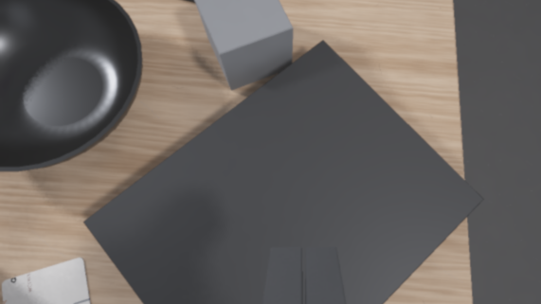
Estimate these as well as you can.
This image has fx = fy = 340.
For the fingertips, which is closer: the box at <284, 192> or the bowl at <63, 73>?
The box

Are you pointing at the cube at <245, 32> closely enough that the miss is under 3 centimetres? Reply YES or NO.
NO

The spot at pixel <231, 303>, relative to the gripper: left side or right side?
Left

